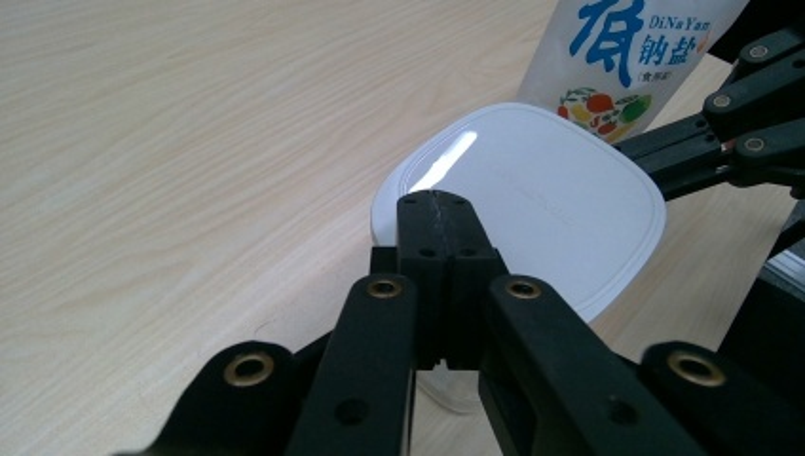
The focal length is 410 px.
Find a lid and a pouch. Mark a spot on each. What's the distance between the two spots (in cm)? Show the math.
Lid: at (530, 190), depth ~ 11.9 cm
Pouch: at (636, 52), depth ~ 20.7 cm
Difference across the image ~ 11.3 cm
Depth difference = 20.7 - 11.9 = 8.8 cm
Straight-line distance = sqrt(difference across the image**2 + depth difference**2) = sqrt(11.3**2 + 8.8**2) = 14.3 cm
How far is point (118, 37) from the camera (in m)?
0.35
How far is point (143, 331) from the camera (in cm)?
21.0
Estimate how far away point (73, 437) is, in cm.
18.0
